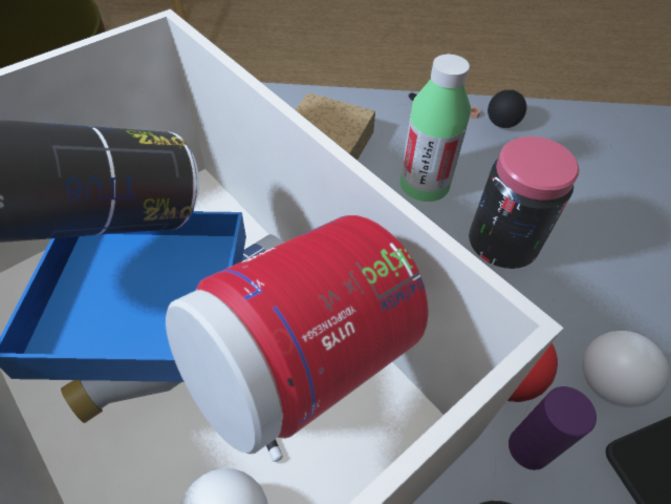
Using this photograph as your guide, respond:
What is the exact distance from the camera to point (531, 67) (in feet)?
6.604

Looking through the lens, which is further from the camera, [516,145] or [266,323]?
[516,145]

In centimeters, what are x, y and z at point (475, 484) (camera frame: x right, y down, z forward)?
(9.9, 16.5, 36.0)

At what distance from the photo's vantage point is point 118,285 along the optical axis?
1.146 feet

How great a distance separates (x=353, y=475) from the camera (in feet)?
1.177

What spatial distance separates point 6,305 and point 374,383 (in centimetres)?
32.1

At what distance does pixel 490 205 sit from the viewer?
1.413 feet

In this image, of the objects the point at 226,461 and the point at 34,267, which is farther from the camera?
the point at 34,267

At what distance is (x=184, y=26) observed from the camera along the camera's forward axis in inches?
15.73

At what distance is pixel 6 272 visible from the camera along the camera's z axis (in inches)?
18.00

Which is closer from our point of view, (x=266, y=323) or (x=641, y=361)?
(x=266, y=323)

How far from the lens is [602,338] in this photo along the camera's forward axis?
0.384 metres

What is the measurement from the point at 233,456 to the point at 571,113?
538mm

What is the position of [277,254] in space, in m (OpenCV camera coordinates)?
(-0.029, 0.001, 0.251)

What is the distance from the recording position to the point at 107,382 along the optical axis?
1.152 feet

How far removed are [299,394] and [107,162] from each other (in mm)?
174

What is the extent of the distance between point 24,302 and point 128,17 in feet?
7.408
